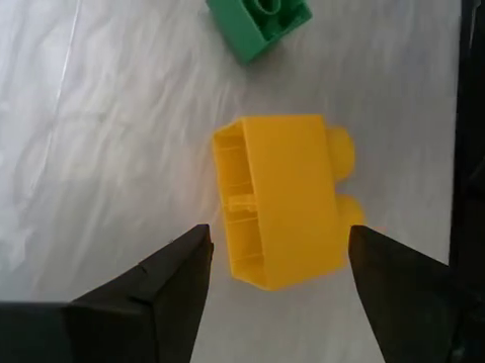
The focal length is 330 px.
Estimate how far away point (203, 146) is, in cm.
14.3
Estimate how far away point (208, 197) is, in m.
0.142
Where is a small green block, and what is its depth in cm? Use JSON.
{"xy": [254, 21], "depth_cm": 13.7}
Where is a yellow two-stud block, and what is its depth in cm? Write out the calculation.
Pixel: (284, 156)
Opposite edges: (279, 116), (302, 280)
Size in the image = sqrt((302 - 279)**2 + (280 - 116)**2) = 166 px
Real size ~ 6.4 cm
Depth = focal length * real size / size in the image = 330 * 6.4 / 166 = 12.7 cm
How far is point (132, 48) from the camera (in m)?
0.132
